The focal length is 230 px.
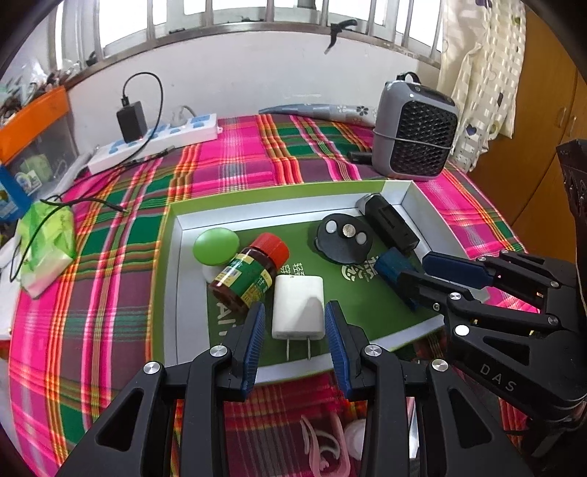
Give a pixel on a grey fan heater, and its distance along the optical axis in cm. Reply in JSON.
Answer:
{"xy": [416, 134], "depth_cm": 20.9}

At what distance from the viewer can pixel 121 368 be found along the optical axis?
0.114 meters

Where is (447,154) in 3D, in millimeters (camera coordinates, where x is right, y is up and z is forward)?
(207, 127, 231)

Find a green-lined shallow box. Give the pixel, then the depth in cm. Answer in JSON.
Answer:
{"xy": [176, 257], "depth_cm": 17.0}

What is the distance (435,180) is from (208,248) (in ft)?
1.084

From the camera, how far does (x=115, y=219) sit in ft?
0.671

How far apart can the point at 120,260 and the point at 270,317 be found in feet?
0.510

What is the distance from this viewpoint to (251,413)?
0.111m

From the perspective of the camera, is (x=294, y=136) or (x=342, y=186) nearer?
(x=342, y=186)

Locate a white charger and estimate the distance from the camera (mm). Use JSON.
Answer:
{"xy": [299, 306], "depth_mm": 137}

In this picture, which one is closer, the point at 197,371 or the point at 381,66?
the point at 197,371

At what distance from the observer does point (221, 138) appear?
323mm

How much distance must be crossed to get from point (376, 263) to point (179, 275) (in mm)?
160

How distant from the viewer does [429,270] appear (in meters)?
0.150

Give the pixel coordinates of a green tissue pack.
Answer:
(46, 242)

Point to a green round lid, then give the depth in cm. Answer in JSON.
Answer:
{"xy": [215, 246], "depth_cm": 14.8}

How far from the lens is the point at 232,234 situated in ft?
0.510

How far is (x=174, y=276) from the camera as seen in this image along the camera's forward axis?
159 millimetres

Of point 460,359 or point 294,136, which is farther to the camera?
point 294,136

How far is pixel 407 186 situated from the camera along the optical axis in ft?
0.701

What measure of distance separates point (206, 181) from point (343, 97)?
0.504 metres

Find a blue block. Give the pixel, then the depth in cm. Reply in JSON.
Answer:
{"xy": [391, 266], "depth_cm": 16.5}

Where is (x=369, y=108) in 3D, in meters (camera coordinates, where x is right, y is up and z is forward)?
(0.149, 0.274, 0.358)
